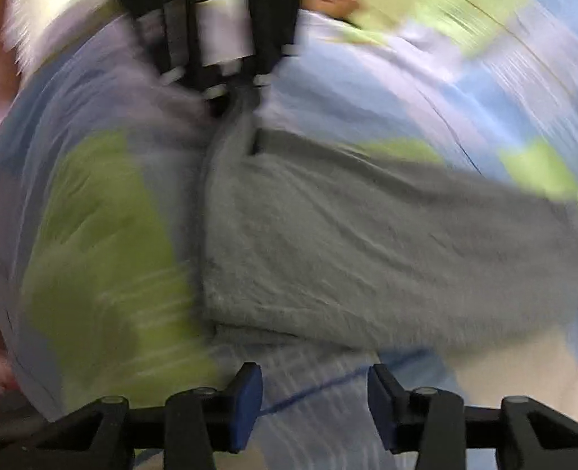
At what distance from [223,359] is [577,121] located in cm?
55.2

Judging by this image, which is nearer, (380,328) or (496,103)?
(380,328)

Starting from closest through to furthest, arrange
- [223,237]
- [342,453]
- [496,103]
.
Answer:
[342,453], [223,237], [496,103]

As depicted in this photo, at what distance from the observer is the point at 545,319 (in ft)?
0.966

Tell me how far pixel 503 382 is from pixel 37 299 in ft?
0.952

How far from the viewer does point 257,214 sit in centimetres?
22.7

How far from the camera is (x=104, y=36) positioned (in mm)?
276

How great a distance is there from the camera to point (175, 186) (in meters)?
0.209

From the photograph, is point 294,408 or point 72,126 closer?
point 294,408

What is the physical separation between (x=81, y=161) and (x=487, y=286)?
0.931 feet

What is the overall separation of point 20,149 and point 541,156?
0.612 metres

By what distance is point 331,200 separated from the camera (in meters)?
0.269

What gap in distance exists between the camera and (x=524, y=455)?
5.8cm

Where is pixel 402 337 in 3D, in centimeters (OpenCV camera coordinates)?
(6.2, 5.5, 22.0)

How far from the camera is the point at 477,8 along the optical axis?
0.535 m

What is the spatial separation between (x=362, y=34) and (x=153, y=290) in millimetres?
469

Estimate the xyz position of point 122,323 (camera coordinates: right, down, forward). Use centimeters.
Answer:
(-7.1, 3.6, 16.7)

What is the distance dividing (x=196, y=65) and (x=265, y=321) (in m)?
0.137

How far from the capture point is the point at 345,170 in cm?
30.2

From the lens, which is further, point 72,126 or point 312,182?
point 312,182

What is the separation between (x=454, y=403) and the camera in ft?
0.278

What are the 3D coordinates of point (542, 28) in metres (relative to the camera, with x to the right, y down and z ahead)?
(0.351, -0.305, 0.469)

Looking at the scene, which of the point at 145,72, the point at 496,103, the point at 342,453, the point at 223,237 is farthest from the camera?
the point at 496,103
